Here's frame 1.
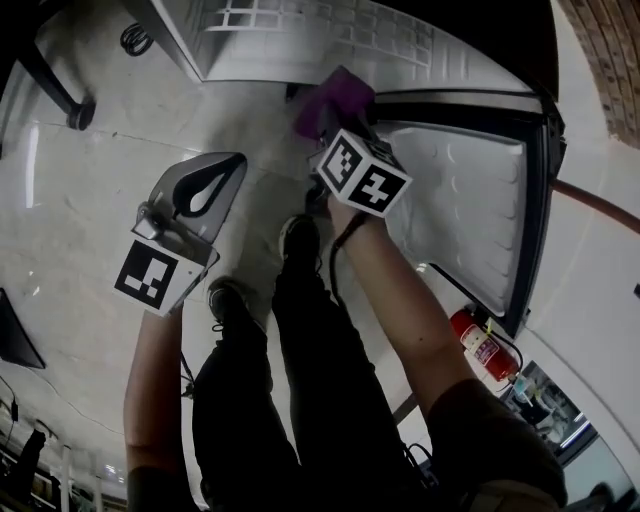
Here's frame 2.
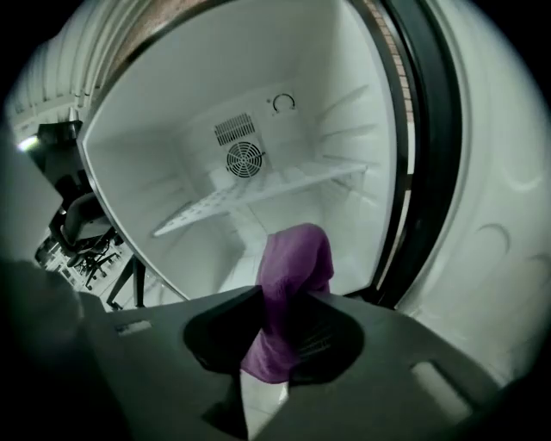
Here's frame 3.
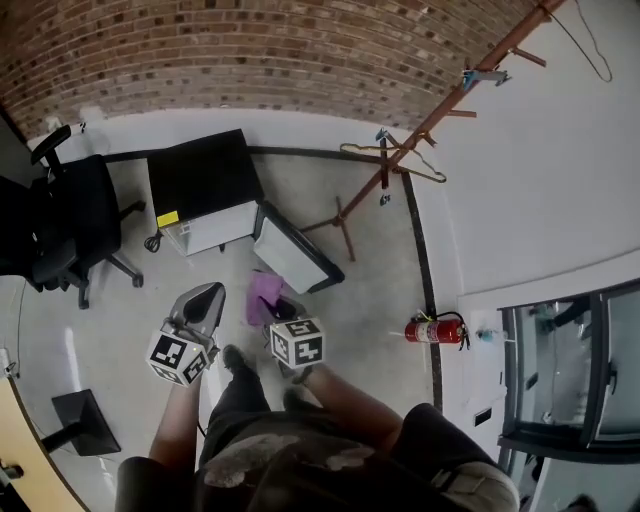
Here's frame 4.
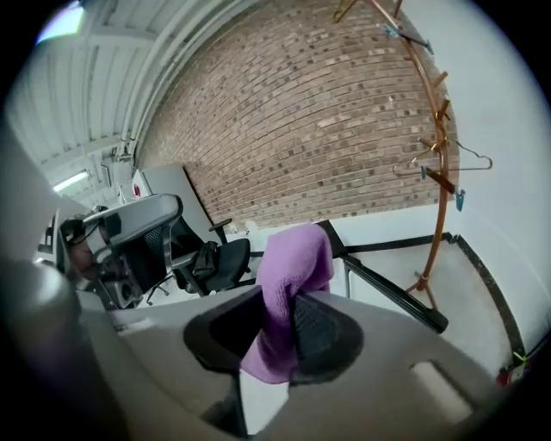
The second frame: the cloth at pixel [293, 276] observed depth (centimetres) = 8.7
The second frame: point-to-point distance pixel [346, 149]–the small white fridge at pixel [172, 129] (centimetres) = 36.8
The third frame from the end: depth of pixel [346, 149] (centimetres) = 16.1
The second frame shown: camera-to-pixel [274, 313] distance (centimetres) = 8.6
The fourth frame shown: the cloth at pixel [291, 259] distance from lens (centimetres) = 9.6
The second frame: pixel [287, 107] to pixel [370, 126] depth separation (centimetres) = 12.6
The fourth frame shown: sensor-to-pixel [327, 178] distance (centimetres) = 91.5
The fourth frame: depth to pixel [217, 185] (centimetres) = 134.8
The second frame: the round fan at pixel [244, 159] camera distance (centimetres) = 27.8
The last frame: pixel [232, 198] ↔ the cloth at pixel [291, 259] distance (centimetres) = 138.7
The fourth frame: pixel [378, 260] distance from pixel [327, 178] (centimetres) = 79.0
